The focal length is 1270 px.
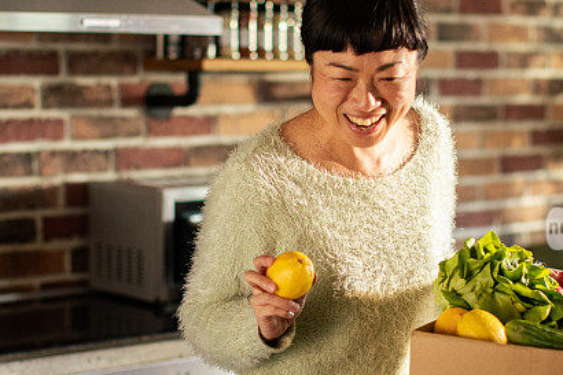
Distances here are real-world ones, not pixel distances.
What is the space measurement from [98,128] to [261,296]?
1.80 m

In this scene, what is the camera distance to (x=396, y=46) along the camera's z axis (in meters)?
1.87

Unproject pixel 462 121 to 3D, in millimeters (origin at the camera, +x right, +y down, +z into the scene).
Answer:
(603, -220, 4243)

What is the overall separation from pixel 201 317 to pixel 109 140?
162cm

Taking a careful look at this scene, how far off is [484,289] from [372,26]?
45cm

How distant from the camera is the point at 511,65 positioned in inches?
173

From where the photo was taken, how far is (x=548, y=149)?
14.9 feet

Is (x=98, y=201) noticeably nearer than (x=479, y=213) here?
Yes

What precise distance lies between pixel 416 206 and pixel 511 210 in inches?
97.1

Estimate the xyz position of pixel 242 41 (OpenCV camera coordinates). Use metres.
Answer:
(-0.11, -0.39, 3.45)

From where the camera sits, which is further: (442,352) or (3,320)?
(3,320)

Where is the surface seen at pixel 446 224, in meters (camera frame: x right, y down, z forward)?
(0.28, 0.06, 2.11)

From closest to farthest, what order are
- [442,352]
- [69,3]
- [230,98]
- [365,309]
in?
1. [442,352]
2. [365,309]
3. [69,3]
4. [230,98]

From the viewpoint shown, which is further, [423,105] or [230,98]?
[230,98]

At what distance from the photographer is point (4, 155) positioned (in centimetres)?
328

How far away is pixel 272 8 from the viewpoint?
3.52 metres

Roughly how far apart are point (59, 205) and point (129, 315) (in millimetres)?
436

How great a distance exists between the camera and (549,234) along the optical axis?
14.1 ft

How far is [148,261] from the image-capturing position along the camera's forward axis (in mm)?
3187

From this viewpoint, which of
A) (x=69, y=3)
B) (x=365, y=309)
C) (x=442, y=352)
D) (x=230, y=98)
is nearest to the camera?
(x=442, y=352)

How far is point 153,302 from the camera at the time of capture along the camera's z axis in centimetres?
320

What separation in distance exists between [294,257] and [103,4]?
1.43 m

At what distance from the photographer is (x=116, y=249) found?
332 centimetres
